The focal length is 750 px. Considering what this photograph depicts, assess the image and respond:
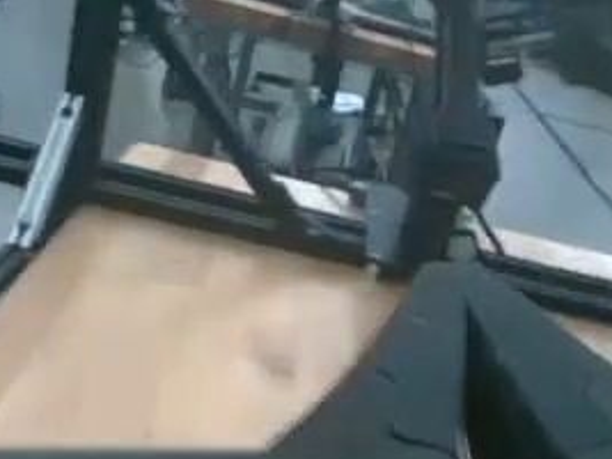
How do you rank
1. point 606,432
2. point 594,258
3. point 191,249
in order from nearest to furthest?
point 606,432, point 191,249, point 594,258

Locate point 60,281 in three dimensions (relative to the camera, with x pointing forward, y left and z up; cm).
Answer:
(64.1, 20.2, -4.2)

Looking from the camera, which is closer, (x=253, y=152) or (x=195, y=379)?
(x=195, y=379)

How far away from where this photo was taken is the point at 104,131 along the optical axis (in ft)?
2.49

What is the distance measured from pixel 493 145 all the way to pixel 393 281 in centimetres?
17.2

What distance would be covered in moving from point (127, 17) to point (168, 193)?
18.6cm

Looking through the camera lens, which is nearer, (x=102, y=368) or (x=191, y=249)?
(x=102, y=368)

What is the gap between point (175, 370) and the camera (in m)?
0.57

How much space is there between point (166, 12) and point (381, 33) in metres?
1.39

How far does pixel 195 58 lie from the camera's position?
2.322 ft

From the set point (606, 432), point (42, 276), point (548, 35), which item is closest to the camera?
point (606, 432)

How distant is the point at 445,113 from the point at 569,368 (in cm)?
67.1

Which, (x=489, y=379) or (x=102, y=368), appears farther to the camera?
(x=102, y=368)

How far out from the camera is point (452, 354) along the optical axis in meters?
0.08

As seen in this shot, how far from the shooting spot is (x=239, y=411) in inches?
21.40

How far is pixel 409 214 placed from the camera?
2.526ft

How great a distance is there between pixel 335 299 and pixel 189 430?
0.23 metres

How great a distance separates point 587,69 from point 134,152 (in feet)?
1.80

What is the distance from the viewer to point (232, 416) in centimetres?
53.9

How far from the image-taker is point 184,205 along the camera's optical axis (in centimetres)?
77.3

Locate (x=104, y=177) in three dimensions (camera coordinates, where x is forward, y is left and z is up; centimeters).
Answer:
(78.4, 20.6, 5.4)

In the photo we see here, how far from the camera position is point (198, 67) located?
709 mm

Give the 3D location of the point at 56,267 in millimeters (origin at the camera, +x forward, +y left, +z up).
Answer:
(657, 211, -31)
